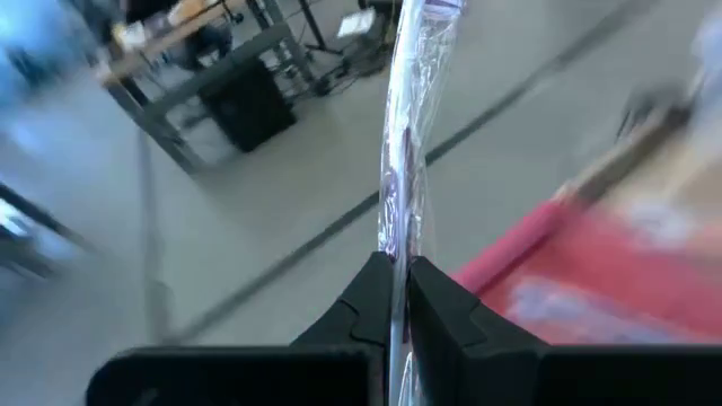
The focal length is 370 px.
Compare the depth of the surface at (282,181) and the surface at (537,131); which is closer to the camera? the surface at (537,131)
Are the camera and the surface at (207,259) separated by more than 4 m? no
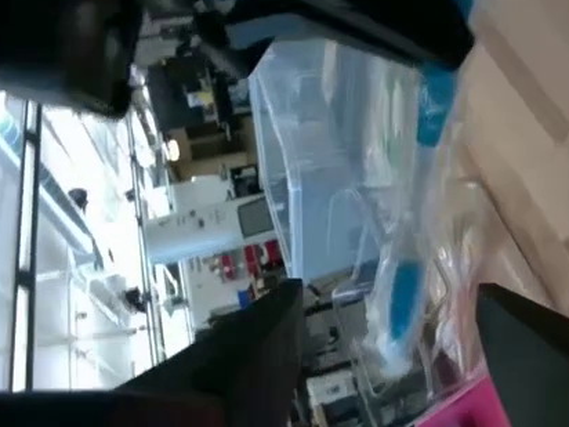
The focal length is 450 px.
Compare the depth of the surface at (283,420) and the surface at (119,187); which is closer to the camera? the surface at (283,420)
Are the camera and the surface at (312,281) separated by more than 0.2 m? yes
